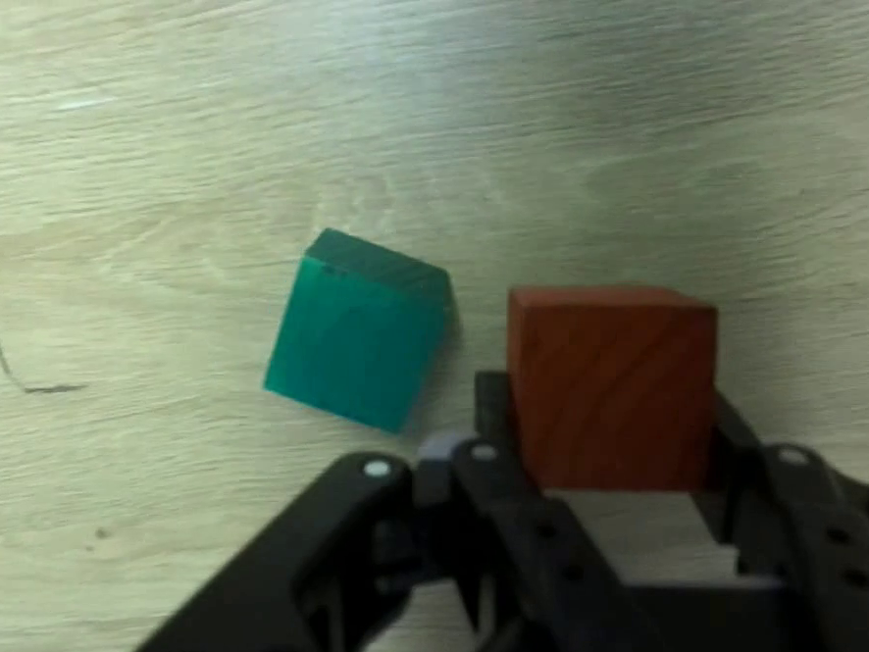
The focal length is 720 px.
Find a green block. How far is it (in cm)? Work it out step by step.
Position in the image: (367, 320)
Edges: (287, 305), (433, 357)
Size in pixels = sqrt((433 - 287)**2 + (357 - 305)**2) = 155 px
Physical size ~ 4.9 cm
Depth = focal length * physical size / size in pixels = 720 * 4.9 / 155 = 22.8 cm
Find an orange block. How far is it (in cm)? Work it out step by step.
Position in the image: (611, 344)
Edges: (512, 385), (713, 389)
Size in pixels = sqrt((713 - 512)**2 + (389 - 385)**2) = 201 px
Physical size ~ 4.0 cm
Depth = focal length * physical size / size in pixels = 720 * 4.0 / 201 = 14.3 cm
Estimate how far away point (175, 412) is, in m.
0.295
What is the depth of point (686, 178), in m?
0.265
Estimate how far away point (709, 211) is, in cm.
26.9
